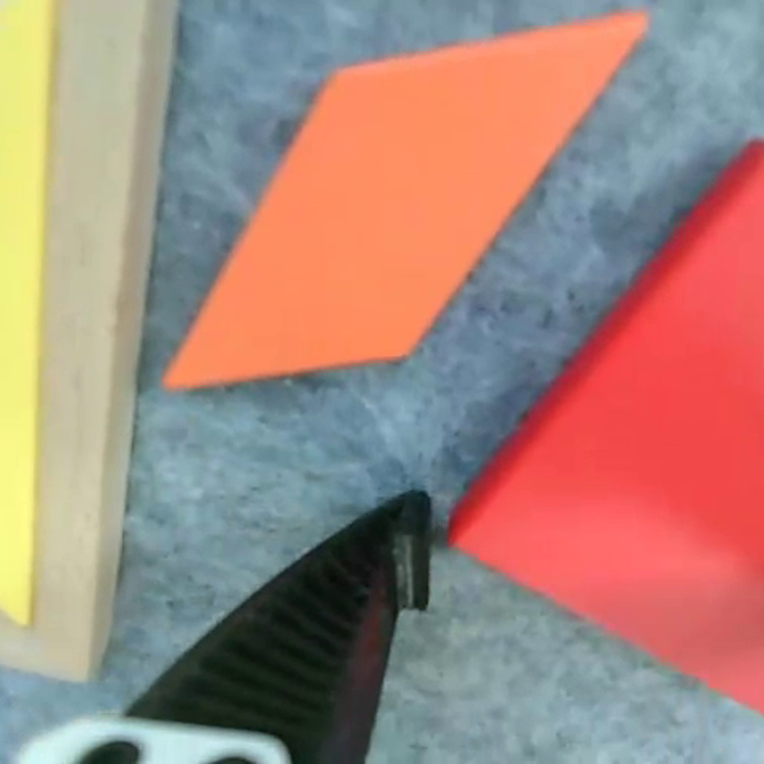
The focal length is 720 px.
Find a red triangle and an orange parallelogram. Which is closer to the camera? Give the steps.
Red triangle: at (629, 502), depth ≈ 10.2 cm
Orange parallelogram: at (419, 150), depth ≈ 8.1 cm
Compare the depths: 8.1 < 10.2
Closer: orange parallelogram
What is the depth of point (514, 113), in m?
0.08
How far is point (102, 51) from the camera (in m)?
0.08
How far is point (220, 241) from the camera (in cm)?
9.6
